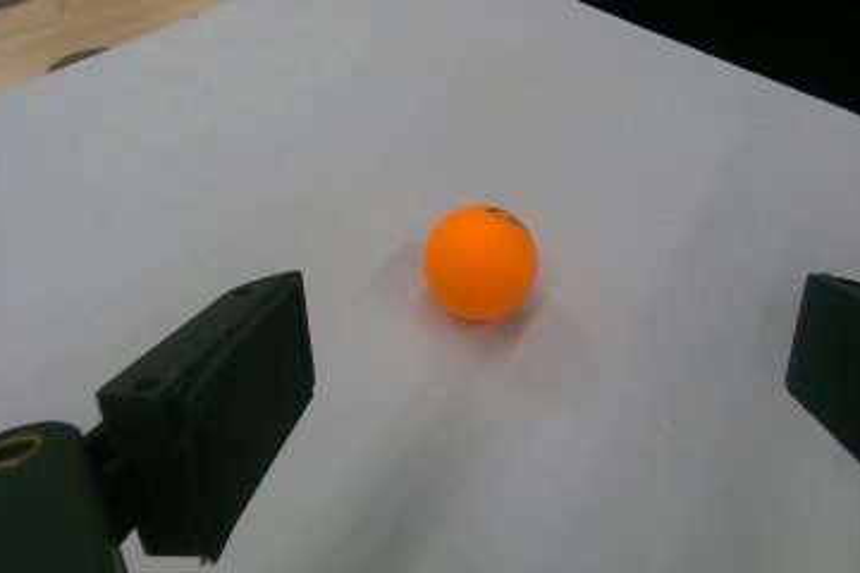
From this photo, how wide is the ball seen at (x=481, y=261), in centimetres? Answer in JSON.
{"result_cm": 3.8}

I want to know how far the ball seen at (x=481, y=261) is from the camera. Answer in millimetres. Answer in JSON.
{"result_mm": 168}

